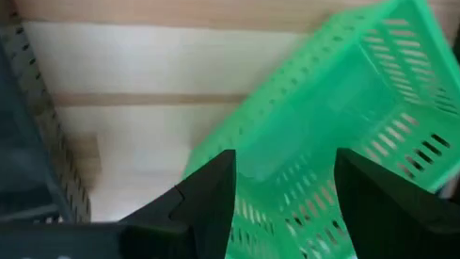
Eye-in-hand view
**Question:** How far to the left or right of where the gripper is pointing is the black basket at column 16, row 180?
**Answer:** 14.9 centimeters left

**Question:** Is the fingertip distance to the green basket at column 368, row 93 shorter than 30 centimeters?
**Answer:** yes

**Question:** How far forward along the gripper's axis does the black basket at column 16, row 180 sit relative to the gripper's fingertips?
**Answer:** 5.2 centimeters

